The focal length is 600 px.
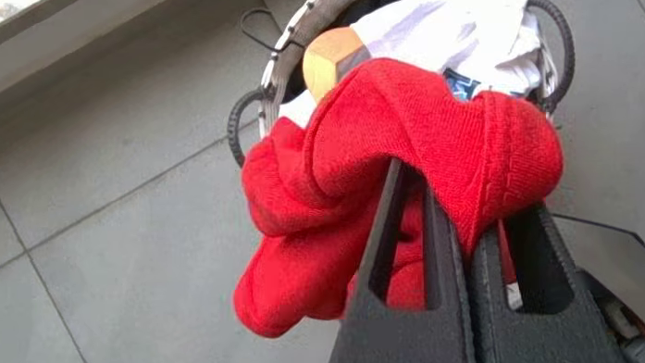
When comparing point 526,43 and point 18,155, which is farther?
point 18,155

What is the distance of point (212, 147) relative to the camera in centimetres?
124.0

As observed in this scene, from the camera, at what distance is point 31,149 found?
126.4 centimetres

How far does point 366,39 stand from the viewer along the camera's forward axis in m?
0.798

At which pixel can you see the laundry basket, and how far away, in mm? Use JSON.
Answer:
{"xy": [324, 5], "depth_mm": 826}

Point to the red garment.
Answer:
(399,131)

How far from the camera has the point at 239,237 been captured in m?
1.233

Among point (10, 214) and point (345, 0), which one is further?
point (10, 214)

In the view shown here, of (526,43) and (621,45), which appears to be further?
(621,45)

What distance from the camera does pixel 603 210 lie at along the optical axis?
3.607 ft

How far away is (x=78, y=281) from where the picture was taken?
49.52 inches

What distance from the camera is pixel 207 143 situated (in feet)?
4.070

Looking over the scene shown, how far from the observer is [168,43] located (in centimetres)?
124.2

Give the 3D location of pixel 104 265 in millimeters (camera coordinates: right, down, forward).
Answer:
(-425, 163, 1255)

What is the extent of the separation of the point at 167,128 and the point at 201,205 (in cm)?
16.8

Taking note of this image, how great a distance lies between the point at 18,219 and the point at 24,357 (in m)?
0.271

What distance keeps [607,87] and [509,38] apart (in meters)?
0.465

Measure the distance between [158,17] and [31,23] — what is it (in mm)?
265

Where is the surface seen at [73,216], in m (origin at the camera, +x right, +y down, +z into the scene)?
(-0.486, 0.066, 1.260)
